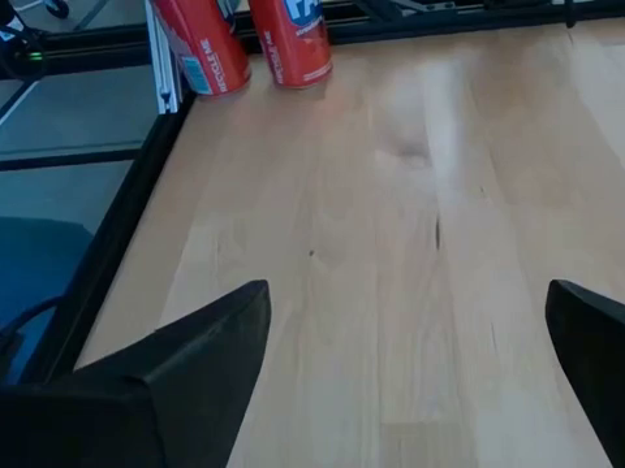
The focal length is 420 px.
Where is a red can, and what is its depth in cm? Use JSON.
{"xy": [208, 51], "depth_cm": 39.0}
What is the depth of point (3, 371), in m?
0.24
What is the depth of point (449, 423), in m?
0.22
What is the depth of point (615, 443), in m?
0.08
